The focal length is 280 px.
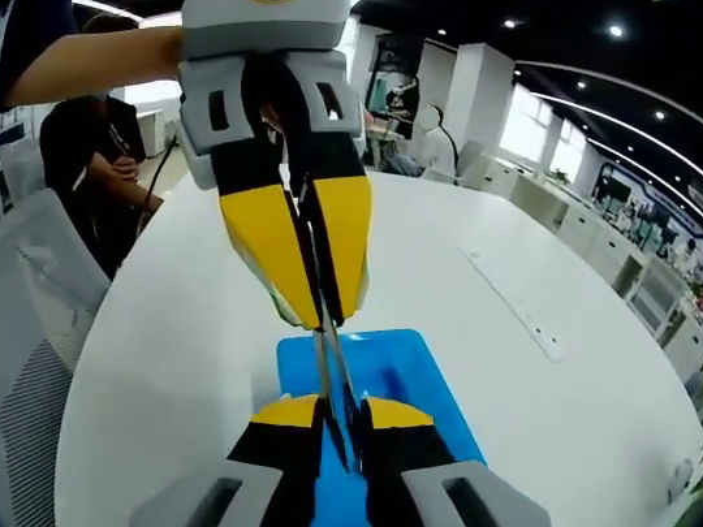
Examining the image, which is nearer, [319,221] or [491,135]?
[319,221]

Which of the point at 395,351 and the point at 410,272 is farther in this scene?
the point at 410,272

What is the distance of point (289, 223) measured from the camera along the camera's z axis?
8.3cm

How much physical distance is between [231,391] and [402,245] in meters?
0.362

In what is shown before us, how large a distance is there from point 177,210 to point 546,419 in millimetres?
655

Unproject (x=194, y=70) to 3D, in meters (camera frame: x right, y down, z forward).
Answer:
(-0.069, -0.087, 0.086)

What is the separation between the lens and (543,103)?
3770 millimetres

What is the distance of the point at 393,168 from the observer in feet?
7.467

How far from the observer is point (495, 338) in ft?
1.046

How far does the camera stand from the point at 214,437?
0.533 feet

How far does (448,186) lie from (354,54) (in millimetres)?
3842

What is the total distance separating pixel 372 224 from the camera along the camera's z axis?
52.0 centimetres

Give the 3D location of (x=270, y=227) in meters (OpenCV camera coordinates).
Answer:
(-0.024, -0.011, 0.080)

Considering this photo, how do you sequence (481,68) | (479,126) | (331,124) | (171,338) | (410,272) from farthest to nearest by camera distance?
(479,126)
(481,68)
(410,272)
(171,338)
(331,124)

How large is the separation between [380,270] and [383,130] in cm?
211.5

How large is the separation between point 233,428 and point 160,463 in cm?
7.2

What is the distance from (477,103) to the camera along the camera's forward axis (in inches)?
130.13

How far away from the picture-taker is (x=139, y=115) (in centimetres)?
251.3

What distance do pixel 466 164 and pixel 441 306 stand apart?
2.196m

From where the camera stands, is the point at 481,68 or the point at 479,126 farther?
the point at 479,126

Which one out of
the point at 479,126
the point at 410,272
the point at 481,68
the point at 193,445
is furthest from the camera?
the point at 479,126

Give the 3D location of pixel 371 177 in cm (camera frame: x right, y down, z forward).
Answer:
(6.0, -25.6, 79.2)

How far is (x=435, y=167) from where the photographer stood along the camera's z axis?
2.166 m
